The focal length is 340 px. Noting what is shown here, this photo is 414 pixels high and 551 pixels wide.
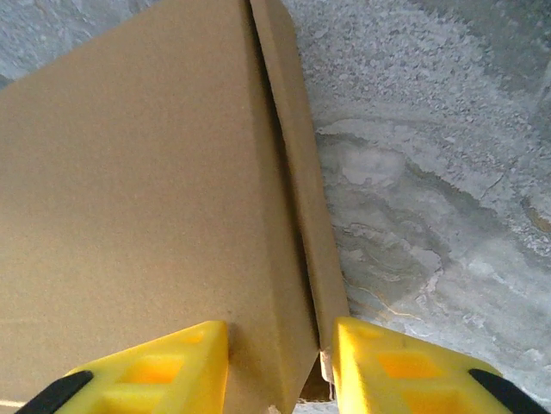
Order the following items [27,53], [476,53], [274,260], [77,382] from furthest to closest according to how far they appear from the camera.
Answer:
[27,53]
[476,53]
[274,260]
[77,382]

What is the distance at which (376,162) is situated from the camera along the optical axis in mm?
137

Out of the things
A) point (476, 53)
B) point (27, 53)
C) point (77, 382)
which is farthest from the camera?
point (27, 53)

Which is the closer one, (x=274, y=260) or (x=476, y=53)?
(x=274, y=260)

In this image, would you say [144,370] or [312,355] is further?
[312,355]

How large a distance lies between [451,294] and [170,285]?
0.11 metres

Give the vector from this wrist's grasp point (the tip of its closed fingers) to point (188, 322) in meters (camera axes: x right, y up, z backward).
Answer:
(-0.027, 0.001, -0.007)

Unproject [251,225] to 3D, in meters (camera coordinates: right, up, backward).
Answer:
(-0.007, -0.005, -0.094)

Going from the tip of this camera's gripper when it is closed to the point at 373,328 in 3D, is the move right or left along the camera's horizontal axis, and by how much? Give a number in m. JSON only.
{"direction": "right", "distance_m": 0.023}

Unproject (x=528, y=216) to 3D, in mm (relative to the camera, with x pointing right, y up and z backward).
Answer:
(90, -3, -119)

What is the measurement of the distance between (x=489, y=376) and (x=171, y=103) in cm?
10.9

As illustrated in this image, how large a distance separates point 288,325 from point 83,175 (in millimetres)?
94

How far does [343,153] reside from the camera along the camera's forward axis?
141 millimetres

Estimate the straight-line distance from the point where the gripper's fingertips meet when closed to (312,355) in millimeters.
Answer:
16

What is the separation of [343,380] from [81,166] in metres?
0.12

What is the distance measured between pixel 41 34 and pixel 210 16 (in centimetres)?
16.0

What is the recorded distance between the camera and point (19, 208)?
0.14m

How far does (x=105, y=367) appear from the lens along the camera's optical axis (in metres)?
0.07

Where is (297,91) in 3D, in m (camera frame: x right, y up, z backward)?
(0.007, 0.041, -0.119)

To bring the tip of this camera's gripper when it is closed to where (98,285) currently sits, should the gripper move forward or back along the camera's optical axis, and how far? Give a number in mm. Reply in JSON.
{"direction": "forward", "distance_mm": 24}

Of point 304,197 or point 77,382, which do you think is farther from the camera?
point 304,197

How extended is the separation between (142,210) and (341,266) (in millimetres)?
86

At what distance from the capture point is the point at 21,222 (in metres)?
0.14

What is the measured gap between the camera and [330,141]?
0.14 m

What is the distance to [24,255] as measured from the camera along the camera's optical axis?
0.14 meters

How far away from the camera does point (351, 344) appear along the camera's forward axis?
2.91 inches

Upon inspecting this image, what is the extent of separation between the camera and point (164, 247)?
106 mm
